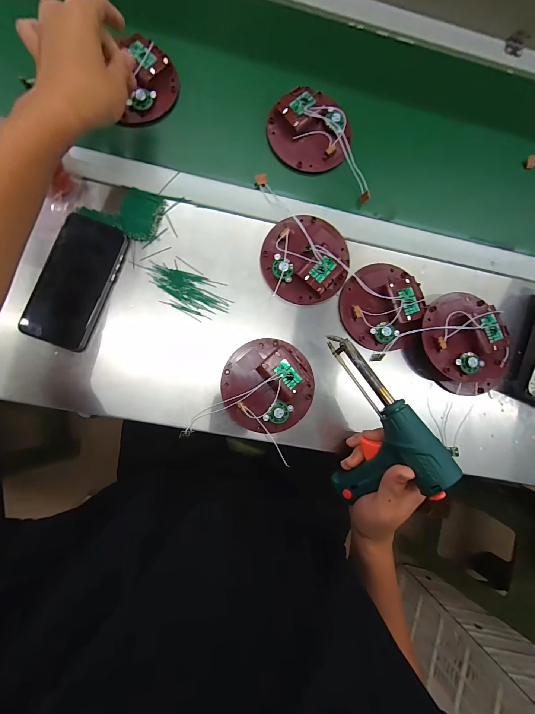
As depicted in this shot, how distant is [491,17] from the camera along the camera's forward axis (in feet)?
2.608

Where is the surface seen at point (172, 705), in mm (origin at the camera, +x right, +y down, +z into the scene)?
(-90, 324, 265)

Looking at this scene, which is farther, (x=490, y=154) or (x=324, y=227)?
(x=490, y=154)

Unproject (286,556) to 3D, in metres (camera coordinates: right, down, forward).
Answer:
(0.033, 0.361, 0.526)

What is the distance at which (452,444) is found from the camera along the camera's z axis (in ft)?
1.356

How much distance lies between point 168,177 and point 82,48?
0.140m

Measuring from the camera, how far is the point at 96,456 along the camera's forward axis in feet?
3.103

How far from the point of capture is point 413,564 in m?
1.098

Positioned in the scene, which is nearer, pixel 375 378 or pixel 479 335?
pixel 375 378

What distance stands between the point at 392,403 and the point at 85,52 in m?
0.449

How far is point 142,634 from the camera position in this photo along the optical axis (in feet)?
0.902

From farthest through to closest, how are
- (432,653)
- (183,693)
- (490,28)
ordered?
(432,653) > (490,28) > (183,693)

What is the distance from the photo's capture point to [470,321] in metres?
0.395

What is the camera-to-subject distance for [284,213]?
408mm

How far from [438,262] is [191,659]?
22.44 inches

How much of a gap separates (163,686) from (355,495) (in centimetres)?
26.4

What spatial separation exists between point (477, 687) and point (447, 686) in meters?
0.104

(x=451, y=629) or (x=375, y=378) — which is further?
(x=451, y=629)

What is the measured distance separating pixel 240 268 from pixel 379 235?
22.5 centimetres

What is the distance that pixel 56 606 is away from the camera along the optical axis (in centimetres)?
22.5

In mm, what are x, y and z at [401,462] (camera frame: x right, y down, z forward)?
(133, 104, 294)

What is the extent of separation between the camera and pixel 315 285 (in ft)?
1.274

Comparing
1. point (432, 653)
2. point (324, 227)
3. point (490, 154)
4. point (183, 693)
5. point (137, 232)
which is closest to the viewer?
point (183, 693)
